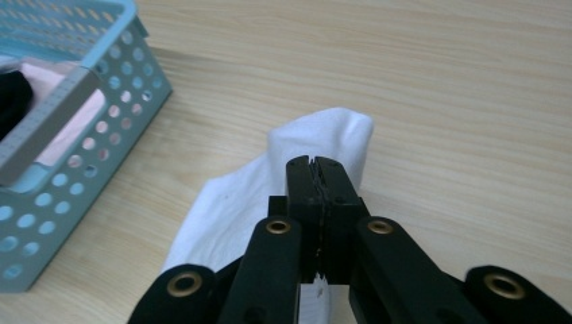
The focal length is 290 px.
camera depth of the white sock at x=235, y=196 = 8.2 inches
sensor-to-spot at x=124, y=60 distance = 8.4 inches
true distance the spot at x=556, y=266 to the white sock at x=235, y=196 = 7.9 inches
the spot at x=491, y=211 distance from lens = 7.4 inches
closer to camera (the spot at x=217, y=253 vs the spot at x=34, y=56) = the spot at x=217, y=253
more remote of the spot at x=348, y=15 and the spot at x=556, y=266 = the spot at x=348, y=15
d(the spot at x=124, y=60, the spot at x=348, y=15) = 8.4 inches
